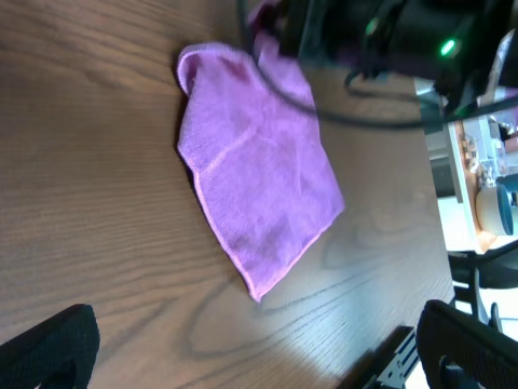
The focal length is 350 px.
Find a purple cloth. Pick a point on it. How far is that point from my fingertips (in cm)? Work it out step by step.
Where the fingertips would meet: pixel (247, 319), depth: about 9.5 cm
Purple cloth: pixel (251, 151), depth: about 39.9 cm
Ahead = object depth - fingertip depth = 39.9 - 9.5 = 30.4 cm
Right of the fingertips: about 0.2 cm
Down from the fingertips: about -8.3 cm
Distance = sqrt(ahead^2 + right^2 + down^2) = sqrt(30.4^2 + 0.2^2 + (-8.3)^2) = 31.5 cm
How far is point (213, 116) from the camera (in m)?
0.363
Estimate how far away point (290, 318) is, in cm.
41.1
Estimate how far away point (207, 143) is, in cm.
35.3
